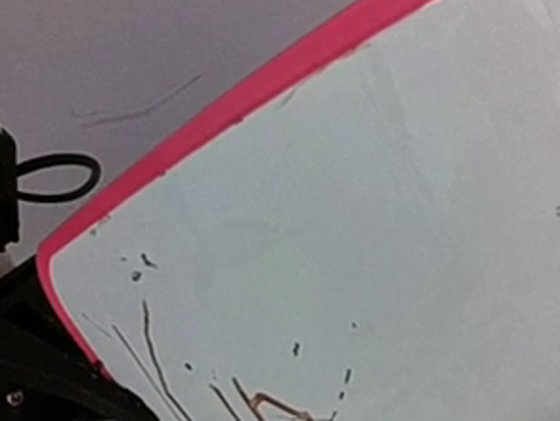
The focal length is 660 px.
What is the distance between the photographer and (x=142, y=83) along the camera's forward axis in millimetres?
606

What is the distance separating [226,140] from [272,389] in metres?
0.067

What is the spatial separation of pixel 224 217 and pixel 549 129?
0.243 ft

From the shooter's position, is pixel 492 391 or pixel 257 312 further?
pixel 257 312

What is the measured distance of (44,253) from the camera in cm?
21.0

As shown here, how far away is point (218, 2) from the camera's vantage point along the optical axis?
62.5 cm

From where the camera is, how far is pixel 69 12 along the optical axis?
0.575 m

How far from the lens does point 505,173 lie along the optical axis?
0.094 m

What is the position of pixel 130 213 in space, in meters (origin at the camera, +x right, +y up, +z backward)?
(-0.037, 0.000, -0.163)

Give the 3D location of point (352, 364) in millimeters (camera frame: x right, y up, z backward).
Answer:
(15, -33, -137)

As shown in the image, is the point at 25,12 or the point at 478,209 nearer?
the point at 478,209

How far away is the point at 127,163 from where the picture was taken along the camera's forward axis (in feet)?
1.998

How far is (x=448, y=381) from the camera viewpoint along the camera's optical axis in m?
0.121

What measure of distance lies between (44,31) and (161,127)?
144 millimetres

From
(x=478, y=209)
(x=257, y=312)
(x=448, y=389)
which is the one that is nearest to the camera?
(x=478, y=209)

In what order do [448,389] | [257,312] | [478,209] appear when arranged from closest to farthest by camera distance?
[478,209] → [448,389] → [257,312]

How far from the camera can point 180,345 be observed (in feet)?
0.589

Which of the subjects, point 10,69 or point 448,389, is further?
point 10,69

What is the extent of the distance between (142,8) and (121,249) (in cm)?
47.9

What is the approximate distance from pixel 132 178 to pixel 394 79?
0.079 m

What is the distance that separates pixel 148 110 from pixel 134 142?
0.033 m

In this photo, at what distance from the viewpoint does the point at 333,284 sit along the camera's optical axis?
5.05 inches

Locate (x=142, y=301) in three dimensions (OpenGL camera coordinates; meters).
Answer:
(-0.039, -0.025, -0.181)
